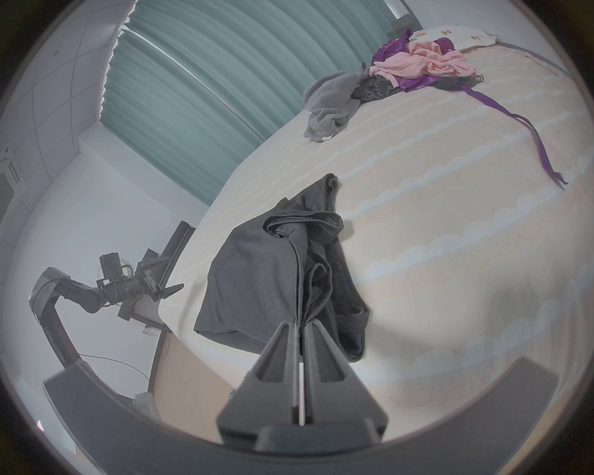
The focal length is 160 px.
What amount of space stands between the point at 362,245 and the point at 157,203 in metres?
2.77

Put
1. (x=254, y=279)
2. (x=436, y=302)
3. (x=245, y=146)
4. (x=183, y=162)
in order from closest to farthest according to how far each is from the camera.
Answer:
(x=436, y=302), (x=254, y=279), (x=245, y=146), (x=183, y=162)

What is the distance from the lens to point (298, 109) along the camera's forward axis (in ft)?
4.11

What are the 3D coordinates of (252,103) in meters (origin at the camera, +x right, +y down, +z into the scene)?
(-0.415, -1.281, 1.221)

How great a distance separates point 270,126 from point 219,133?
1.972 ft

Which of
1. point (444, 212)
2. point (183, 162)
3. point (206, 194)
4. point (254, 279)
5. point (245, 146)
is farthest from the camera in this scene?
point (206, 194)

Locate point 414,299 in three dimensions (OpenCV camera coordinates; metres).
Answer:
(0.080, 0.042, 0.090)

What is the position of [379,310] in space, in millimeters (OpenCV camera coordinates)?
(60, 52, 102)

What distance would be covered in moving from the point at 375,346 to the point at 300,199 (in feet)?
0.63

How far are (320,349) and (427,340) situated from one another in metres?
0.07

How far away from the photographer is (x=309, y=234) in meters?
0.16

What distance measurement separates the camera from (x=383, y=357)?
82 millimetres

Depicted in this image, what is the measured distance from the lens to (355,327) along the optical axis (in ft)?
0.33

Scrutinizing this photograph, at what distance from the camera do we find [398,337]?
0.274ft

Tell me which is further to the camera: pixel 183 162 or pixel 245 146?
pixel 183 162

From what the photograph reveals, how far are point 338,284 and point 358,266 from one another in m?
0.03

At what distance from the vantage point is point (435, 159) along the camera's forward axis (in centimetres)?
12.8

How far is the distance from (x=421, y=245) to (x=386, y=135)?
0.20 meters

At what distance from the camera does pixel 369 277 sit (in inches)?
4.82

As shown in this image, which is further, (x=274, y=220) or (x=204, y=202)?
(x=204, y=202)

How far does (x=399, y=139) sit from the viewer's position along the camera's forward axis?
180 millimetres

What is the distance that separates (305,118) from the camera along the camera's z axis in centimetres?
68.4

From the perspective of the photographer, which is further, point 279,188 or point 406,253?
point 279,188
